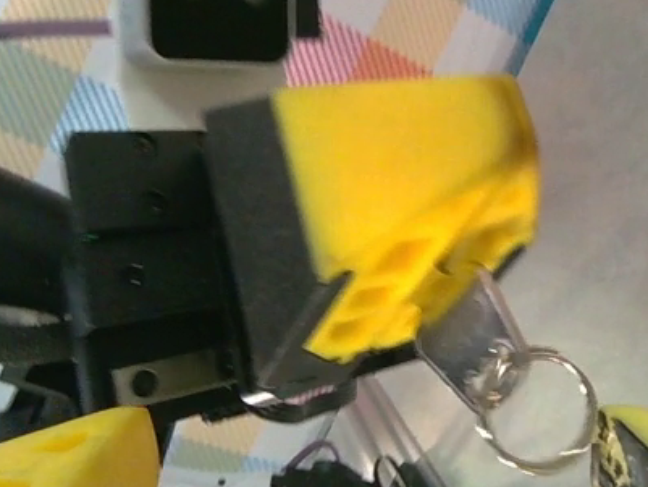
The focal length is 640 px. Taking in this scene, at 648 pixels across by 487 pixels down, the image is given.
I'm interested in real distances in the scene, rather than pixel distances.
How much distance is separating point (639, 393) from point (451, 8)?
1.637 feet

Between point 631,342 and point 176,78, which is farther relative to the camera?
point 631,342

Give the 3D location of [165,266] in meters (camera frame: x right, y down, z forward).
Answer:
(-0.035, 0.005, 0.146)

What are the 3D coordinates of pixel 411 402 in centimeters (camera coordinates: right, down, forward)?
(8.9, 15.9, 64.8)

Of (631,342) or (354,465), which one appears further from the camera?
(354,465)

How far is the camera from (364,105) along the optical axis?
102mm

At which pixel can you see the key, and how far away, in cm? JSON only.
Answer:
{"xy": [475, 335], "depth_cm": 12.1}

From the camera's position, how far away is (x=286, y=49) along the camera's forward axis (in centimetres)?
17.5

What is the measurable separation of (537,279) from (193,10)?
0.439 metres

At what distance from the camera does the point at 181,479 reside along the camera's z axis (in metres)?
0.462

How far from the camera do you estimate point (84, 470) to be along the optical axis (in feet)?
0.249

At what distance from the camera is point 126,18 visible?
16.1 cm

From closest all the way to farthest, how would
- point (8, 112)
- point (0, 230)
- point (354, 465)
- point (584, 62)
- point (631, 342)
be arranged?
point (0, 230) < point (631, 342) < point (584, 62) < point (8, 112) < point (354, 465)

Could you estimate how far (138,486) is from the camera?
91mm

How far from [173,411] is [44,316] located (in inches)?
2.95

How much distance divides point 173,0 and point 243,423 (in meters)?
0.703

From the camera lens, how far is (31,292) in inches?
7.78

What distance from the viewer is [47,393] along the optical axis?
0.245m
